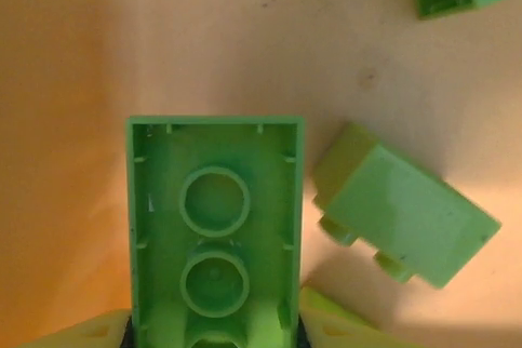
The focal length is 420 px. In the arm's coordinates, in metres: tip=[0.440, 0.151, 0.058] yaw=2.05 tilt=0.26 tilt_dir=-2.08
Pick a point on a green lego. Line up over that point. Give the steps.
Green lego: at (215, 235)
Spot straight below the gripper: (215, 331)
Error right in the image ≈ 0.001 m
Error up in the image ≈ 0.025 m
Image right, in the arm's axes = (cos(yaw), sin(yaw)) = (cos(2.05), sin(2.05)) = (-0.461, 0.887)
Image up, in the arm's axes = (-sin(yaw), cos(yaw)) = (-0.887, -0.461)
Move = error right × image right + error up × image up = 0.001 × (-0.461, 0.887) + 0.025 × (-0.887, -0.461) = (-0.023, -0.011) m
Goal = tip + move = (0.440, 0.151) + (-0.023, -0.011) = (0.417, 0.140) m
Distance to move = √((-0.023)² + (-0.011)²) = 0.025 m
Lined up before moving (within 0.02 m)? 0.025 ≥ 0.02, so no
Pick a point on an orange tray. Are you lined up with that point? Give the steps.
Orange tray: at (24, 126)
Spot straight below the gripper: (215, 331)
Error right in the image ≈ -0.039 m
Error up in the image ≈ 0.045 m
Image right, in the arm's axes = (cos(yaw), sin(yaw)) = (cos(2.05), sin(2.05)) = (-0.461, 0.887)
Image up, in the arm's axes = (-sin(yaw), cos(yaw)) = (-0.887, -0.461)
Move = error right × image right + error up × image up = -0.039 × (-0.461, 0.887) + 0.045 × (-0.887, -0.461) = (-0.022, -0.055) m
Goal = tip + move = (0.440, 0.151) + (-0.022, -0.055) = (0.418, 0.096) m
Distance to move = √((-0.022)² + (-0.055)²) = 0.059 m
Lined up (within 0.02 m)? 0.059 ≥ 0.02, so no
